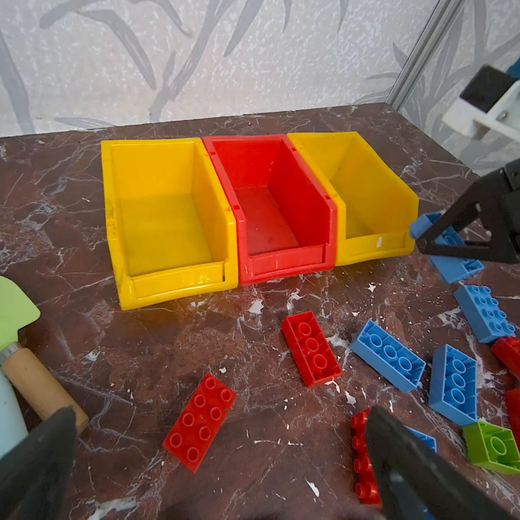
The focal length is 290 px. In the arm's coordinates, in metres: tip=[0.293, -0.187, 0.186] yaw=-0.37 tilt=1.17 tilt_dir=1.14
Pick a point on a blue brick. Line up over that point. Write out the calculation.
Blue brick: at (379, 349)
Where the gripper would land: (186, 484)
Gap right in the image ≈ 0.194 m
Gap up in the image ≈ 0.106 m
Image right, in the arm's axes = (cos(yaw), sin(yaw)) = (cos(-0.37), sin(-0.37)) = (0.932, -0.362)
Image up, in the arm's axes = (-sin(yaw), cos(yaw)) = (0.362, 0.932)
Move = gap right × image right + gap up × image up = 0.194 × (0.932, -0.362) + 0.106 × (0.362, 0.932) = (0.219, 0.029) m
New position = tip + move = (0.293, -0.187) + (0.219, 0.029) = (0.512, -0.158) m
Distance to move = √(0.219² + 0.029²) = 0.221 m
Lined up already (within 0.02 m)? 0.221 ≥ 0.02, so no
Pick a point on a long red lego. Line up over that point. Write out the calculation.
Long red lego: at (188, 441)
Where the gripper would land: (186, 484)
Gap right in the image ≈ 0.000 m
Gap up in the image ≈ 0.023 m
Image right, in the arm's axes = (cos(yaw), sin(yaw)) = (cos(-0.37), sin(-0.37)) = (0.932, -0.362)
Image up, in the arm's axes = (-sin(yaw), cos(yaw)) = (0.362, 0.932)
Move = gap right × image right + gap up × image up = 0.000 × (0.932, -0.362) + 0.023 × (0.362, 0.932) = (0.008, 0.021) m
New position = tip + move = (0.293, -0.187) + (0.008, 0.021) = (0.301, -0.166) m
Distance to move = √(0.008² + 0.021²) = 0.022 m
Lined up already (within 0.02 m)? 0.022 ≥ 0.02, so no
